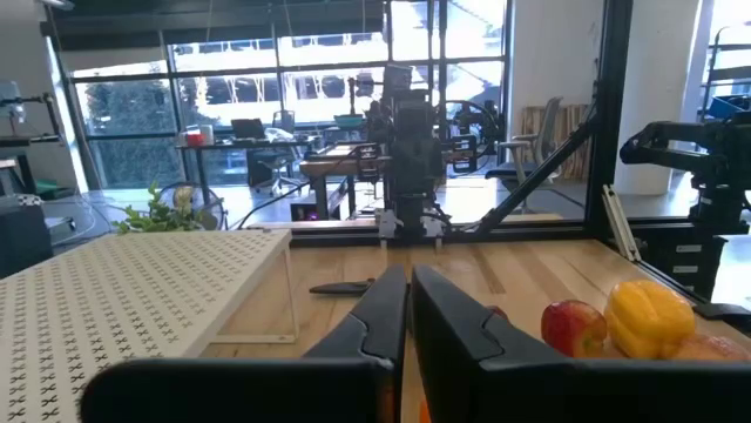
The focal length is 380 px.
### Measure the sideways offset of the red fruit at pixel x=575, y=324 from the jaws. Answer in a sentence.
Compared with the fingertips, the red fruit at pixel x=575, y=324 sits off to the side by 184 millimetres right.

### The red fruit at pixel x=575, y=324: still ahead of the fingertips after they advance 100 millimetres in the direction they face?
Yes.

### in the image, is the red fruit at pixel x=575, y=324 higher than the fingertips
No.

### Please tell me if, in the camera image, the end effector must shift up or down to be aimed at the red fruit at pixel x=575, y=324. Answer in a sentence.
In the camera picture, the vertical way to aim at the red fruit at pixel x=575, y=324 is down.

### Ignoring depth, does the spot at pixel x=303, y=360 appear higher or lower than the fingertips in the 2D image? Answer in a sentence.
In the 2D image, the spot at pixel x=303, y=360 appears lower than the fingertips.

